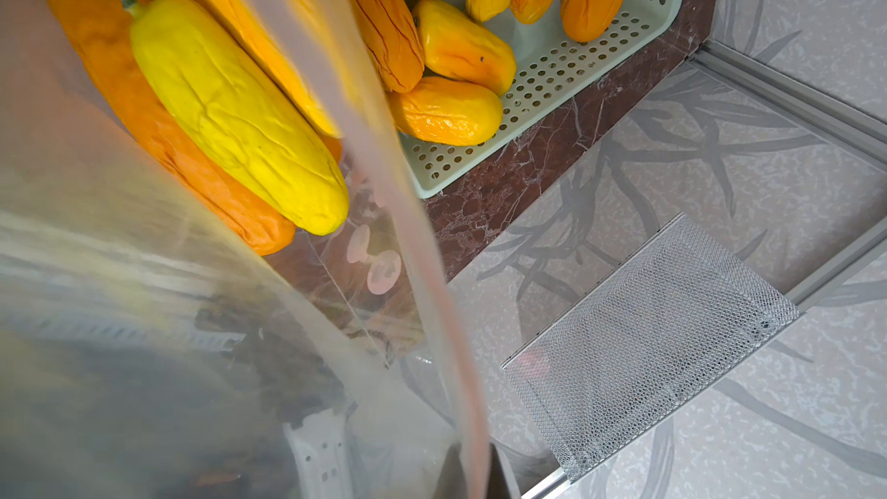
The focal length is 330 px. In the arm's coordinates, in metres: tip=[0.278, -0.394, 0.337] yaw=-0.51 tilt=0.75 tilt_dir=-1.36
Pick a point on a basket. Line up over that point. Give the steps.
Basket: pixel (561, 64)
Spot straight below the gripper: (292, 113)
Error right in the image ~ 0.284 m
Error up in the image ~ -0.092 m (measured in the arm's xy plane; from this camera angle, the point appears above the landing spot)
Image right, in the arm's axes = (cos(yaw), sin(yaw)) = (cos(-0.51), sin(-0.51)) = (0.873, -0.488)
Image up, in the arm's axes = (-sin(yaw), cos(yaw)) = (0.488, 0.873)
Move = error right * image right + error up * image up = 0.284 * (0.873, -0.488) + (-0.092) * (0.488, 0.873) = (0.203, -0.219) m
Target = tip + move = (0.278, -0.394) + (0.203, -0.219) = (0.481, -0.613) m
Length of the move = sqrt(0.203**2 + (-0.219)**2) = 0.299 m
Lined up before the move (within 0.02 m)? 0.299 >= 0.02, so no
